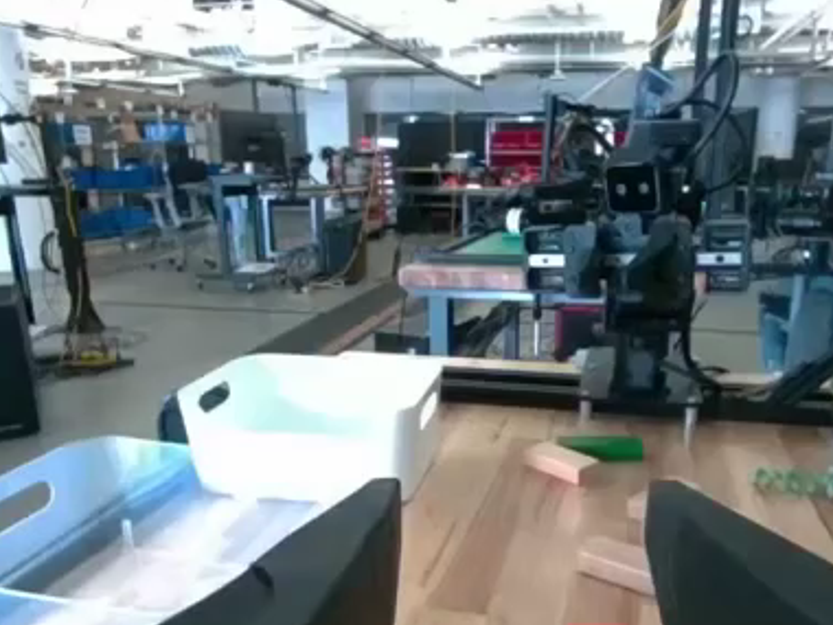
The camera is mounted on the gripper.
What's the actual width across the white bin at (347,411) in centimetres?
20.6 cm
